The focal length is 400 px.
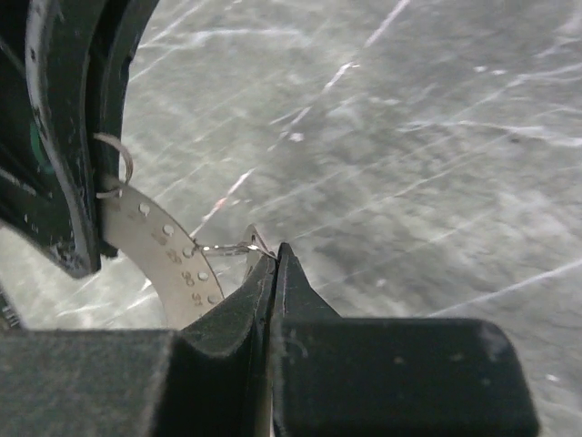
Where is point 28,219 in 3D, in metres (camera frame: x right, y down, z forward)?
(-0.094, 0.000, 0.142)

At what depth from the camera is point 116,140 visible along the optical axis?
5.44 inches

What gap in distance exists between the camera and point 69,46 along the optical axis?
100 mm

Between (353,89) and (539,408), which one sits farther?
(353,89)

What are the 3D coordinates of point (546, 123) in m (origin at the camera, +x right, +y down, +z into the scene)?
(0.147, -0.055, 0.223)

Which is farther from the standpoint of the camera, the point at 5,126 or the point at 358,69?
the point at 358,69

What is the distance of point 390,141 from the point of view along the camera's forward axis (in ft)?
0.816

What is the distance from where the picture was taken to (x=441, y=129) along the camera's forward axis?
240 millimetres

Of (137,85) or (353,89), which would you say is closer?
(353,89)

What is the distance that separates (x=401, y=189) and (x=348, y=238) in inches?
1.73

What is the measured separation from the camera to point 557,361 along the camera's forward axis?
0.663 ft

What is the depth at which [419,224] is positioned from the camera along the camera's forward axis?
0.770 feet

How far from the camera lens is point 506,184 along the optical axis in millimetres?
224

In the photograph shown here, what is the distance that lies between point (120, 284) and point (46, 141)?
0.200 meters

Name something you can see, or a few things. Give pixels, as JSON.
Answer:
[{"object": "keyring", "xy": [162, 248]}]

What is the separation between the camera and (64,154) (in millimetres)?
119

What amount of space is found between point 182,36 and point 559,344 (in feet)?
1.081

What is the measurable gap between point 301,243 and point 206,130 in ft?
0.369
